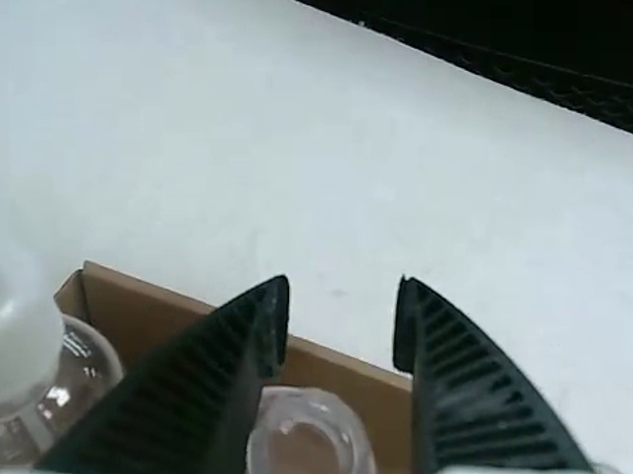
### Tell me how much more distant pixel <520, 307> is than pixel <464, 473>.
I'd say 20.3 cm.

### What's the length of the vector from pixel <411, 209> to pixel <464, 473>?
That's roughly 24.3 cm.

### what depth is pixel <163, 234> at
Maybe 28.4 cm.

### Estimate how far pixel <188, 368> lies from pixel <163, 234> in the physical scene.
18.6 cm

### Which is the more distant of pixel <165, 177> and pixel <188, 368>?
I'd go with pixel <165, 177>.

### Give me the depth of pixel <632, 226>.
33.5 cm from the camera.

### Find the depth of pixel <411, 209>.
Approximately 31.8 cm.

